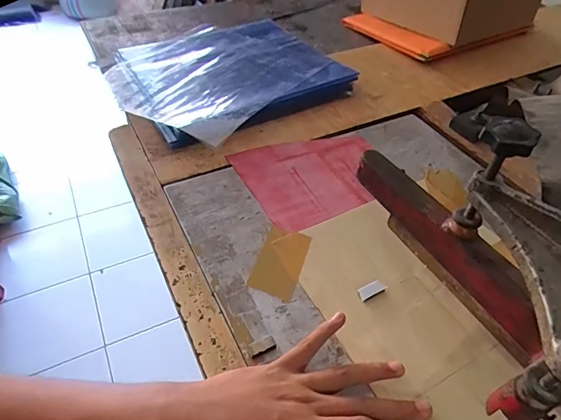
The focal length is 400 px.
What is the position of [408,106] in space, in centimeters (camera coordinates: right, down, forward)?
(21.5, -17.4, 67.6)

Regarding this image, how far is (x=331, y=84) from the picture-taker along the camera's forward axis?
630mm

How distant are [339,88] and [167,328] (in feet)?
3.334

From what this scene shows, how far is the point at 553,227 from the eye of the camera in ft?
0.876

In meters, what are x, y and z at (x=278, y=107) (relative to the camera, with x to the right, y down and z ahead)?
(-0.003, -0.151, 0.594)

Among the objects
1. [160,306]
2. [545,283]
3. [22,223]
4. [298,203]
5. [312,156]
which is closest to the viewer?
[545,283]

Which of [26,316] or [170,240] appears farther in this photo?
[26,316]

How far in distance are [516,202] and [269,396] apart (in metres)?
0.224

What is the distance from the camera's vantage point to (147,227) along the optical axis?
0.456 metres

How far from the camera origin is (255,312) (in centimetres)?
37.9

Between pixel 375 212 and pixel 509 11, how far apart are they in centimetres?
61.8

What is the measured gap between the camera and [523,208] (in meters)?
0.280

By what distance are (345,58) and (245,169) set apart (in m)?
0.347

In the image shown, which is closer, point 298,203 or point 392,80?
point 298,203

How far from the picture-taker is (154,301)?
52.02 inches

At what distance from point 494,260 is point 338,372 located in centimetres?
15.2

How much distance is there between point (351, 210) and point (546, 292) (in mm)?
249

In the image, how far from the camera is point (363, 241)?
438 mm

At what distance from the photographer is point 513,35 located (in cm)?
85.2

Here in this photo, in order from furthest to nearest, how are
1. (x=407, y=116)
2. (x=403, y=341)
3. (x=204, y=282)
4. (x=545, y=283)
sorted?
(x=407, y=116), (x=204, y=282), (x=403, y=341), (x=545, y=283)

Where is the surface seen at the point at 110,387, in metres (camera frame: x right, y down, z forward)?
(-0.138, 0.144, 0.326)

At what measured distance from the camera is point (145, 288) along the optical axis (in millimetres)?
1336

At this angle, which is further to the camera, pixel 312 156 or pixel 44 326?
pixel 44 326
